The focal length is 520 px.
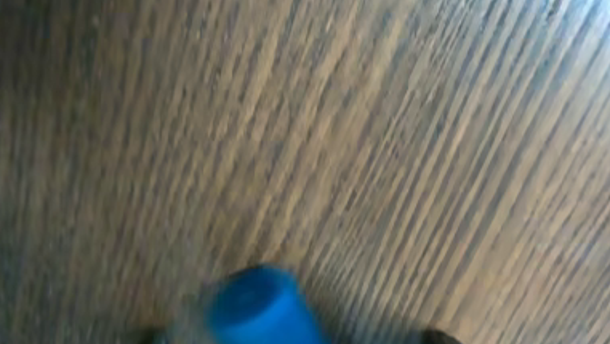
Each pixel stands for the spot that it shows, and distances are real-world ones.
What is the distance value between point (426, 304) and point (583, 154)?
0.04 meters

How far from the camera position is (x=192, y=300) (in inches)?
3.57

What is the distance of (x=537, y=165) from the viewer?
0.261 feet

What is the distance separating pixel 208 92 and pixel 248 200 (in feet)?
0.06

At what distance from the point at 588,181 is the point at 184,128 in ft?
0.20

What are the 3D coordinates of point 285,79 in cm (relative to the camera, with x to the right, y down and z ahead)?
(-0.3, -1.3, 7.4)

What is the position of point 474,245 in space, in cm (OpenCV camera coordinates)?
(2.8, 1.2, 8.6)

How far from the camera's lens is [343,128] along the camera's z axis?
0.08m

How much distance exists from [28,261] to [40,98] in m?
0.03

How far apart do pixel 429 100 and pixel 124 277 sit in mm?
58

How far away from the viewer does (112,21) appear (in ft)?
0.23

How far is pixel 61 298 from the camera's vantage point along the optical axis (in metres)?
0.09

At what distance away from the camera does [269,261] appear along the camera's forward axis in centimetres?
8.7

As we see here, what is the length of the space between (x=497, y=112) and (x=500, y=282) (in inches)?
1.23

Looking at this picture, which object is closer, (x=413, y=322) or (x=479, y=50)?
(x=479, y=50)

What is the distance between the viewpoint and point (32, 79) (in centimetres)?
7.3

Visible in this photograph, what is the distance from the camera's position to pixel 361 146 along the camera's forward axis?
0.08 m

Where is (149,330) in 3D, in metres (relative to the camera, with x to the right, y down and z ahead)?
(-0.028, 0.029, 0.094)

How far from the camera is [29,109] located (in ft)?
0.25

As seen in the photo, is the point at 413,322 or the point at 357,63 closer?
the point at 357,63
